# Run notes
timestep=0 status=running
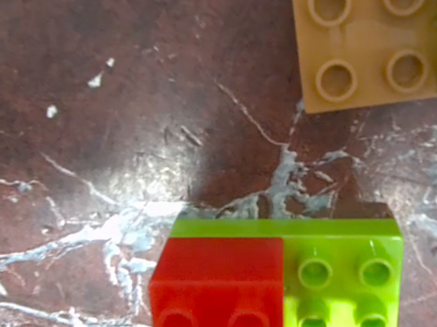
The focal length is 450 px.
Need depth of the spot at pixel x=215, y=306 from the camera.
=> 4.3 inches
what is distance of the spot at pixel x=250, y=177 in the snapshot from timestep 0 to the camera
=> 5.0 inches
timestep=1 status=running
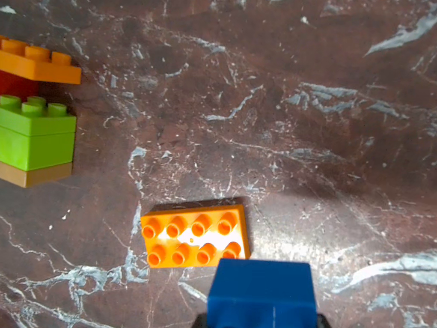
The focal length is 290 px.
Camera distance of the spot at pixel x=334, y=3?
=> 5.3 inches
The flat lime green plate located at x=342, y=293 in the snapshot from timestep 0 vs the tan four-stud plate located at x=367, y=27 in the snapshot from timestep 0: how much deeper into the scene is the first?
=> 1.0 inches
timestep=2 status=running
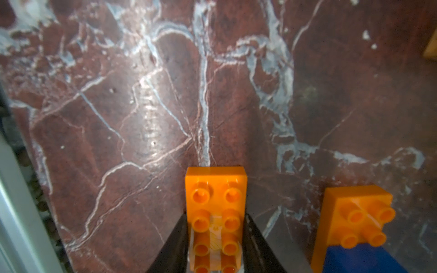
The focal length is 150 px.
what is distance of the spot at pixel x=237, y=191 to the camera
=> 3.1 inches
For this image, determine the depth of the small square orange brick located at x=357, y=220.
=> 3.3 inches
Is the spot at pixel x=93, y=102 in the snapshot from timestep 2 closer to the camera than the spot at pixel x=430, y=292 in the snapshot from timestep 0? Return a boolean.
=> True
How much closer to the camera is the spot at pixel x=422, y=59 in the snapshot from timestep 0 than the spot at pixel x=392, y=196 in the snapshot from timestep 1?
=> 1.7 inches
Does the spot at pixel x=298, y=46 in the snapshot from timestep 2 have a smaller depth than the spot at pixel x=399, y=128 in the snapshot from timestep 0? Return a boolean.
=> True
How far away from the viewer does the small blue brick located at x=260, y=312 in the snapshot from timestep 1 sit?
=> 3.2 inches
